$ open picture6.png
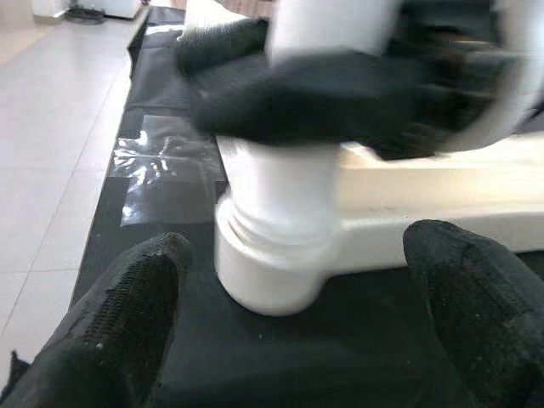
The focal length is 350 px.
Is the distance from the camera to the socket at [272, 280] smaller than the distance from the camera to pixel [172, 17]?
Yes
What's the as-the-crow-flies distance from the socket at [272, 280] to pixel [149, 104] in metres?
0.239
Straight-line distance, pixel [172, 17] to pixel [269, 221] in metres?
0.611
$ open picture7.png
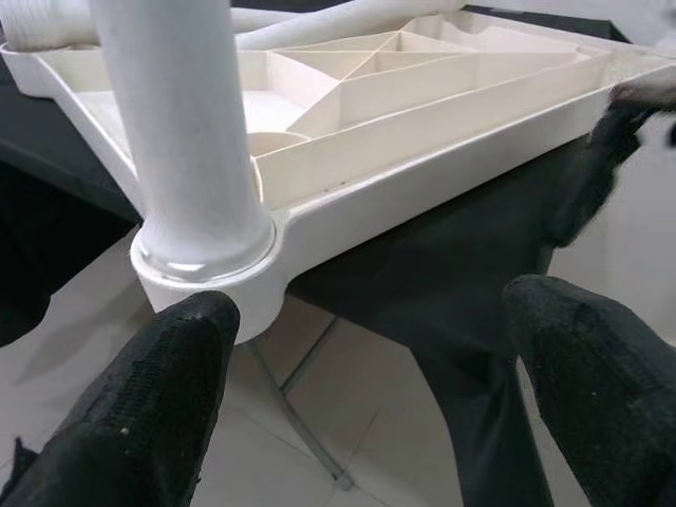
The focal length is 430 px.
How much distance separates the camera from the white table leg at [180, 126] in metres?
0.135
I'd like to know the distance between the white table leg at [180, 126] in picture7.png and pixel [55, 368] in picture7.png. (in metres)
0.938
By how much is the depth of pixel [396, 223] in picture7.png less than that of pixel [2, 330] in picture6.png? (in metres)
0.469
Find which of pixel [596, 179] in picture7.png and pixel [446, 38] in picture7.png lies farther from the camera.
pixel [446, 38] in picture7.png
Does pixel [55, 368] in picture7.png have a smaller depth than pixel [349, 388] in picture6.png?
No
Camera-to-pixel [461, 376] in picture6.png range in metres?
0.069
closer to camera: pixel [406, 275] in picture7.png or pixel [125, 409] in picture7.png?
pixel [125, 409] in picture7.png
